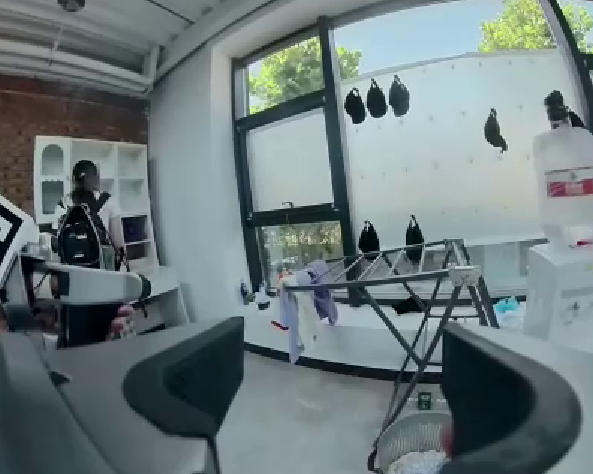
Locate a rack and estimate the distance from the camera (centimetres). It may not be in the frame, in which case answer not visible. (390, 280), 65 cm
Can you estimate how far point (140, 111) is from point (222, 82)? 117 cm
